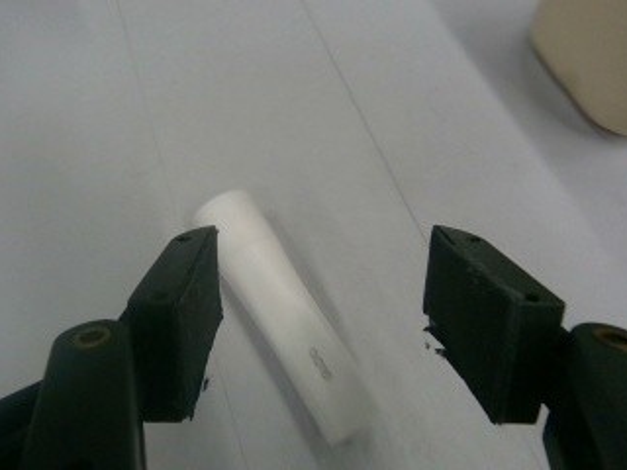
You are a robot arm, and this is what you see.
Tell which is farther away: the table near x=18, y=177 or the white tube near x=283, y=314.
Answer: The table.
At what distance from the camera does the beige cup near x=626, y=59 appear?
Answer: Approximately 16.3 cm.
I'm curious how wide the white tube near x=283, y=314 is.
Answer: Approximately 2.0 cm.
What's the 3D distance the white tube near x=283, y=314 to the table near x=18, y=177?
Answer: Approximately 12.8 cm.
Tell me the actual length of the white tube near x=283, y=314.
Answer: Approximately 8.8 cm.
